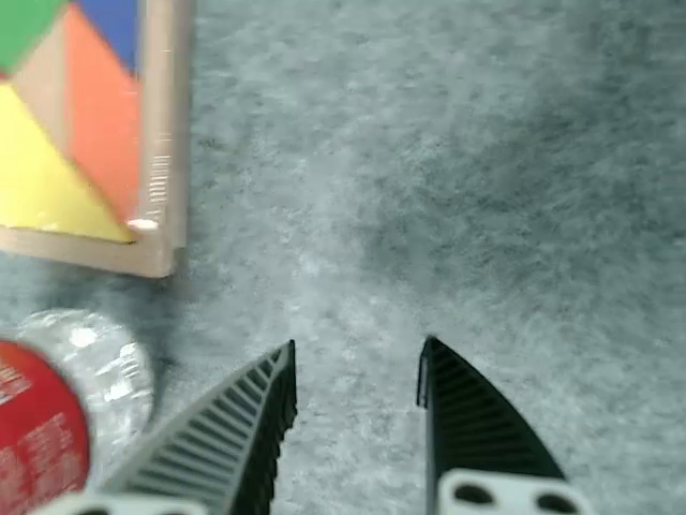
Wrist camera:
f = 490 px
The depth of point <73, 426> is 136 millimeters.
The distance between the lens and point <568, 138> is 131 millimeters.
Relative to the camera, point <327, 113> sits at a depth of 144 millimeters.
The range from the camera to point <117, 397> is 155 millimeters.
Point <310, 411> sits 166 millimeters from the camera.
